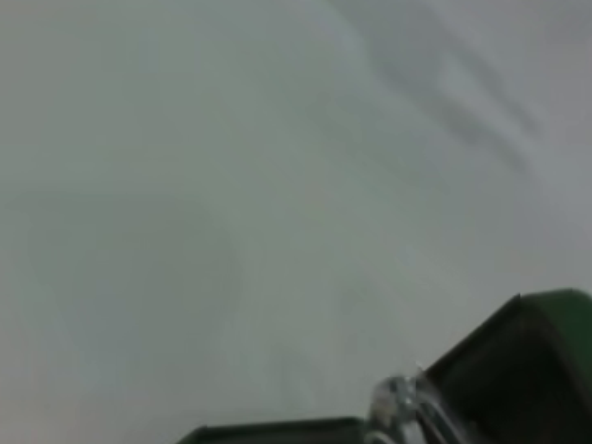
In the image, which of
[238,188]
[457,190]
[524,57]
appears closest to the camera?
[238,188]

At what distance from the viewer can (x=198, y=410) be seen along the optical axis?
235 mm

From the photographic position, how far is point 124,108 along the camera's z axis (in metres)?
0.28

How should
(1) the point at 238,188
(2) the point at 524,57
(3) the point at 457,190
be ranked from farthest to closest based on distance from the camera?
(2) the point at 524,57, (3) the point at 457,190, (1) the point at 238,188

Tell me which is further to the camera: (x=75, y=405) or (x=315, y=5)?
(x=315, y=5)

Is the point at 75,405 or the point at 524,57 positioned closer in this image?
the point at 75,405

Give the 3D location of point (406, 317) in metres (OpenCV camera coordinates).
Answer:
(0.035, 0.030, 0.319)

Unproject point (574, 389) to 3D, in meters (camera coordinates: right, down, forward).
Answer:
(0.052, 0.031, 0.191)

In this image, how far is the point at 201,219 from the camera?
0.913 feet

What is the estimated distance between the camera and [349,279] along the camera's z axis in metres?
0.31

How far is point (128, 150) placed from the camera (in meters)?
0.27

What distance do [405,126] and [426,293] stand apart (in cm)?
9.1

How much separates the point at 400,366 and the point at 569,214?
0.19 m

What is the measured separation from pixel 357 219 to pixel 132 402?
13.3 cm

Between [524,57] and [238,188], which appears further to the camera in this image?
[524,57]

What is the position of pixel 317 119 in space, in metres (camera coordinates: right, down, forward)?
(0.008, -0.037, 0.358)

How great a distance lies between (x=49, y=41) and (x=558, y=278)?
23.3 centimetres

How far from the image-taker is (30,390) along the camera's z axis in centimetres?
20.5

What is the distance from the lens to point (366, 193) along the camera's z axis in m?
0.35

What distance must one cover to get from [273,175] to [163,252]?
2.69 inches

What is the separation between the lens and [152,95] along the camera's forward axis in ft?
0.98

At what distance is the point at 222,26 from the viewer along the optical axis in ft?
1.16

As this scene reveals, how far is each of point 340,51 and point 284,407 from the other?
0.620ft
